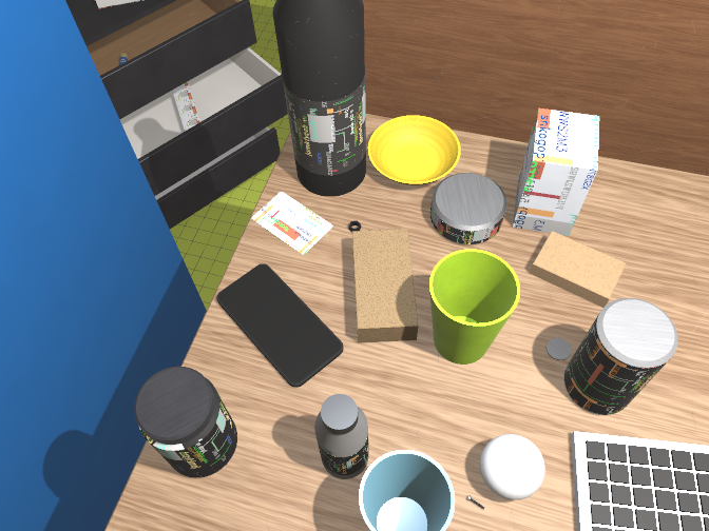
the box located at (556,171) camera depth	669 millimetres
the spot at pixel (204,277) to the cup located at (471,299) straight line	1300 millimetres
estimated depth of the card located at (292,222)	773 millimetres
the cup located at (471,299) vs the spot at pixel (611,345) depth delta	125 millimetres
lens-to-can located at (619,355) distance	542 millimetres
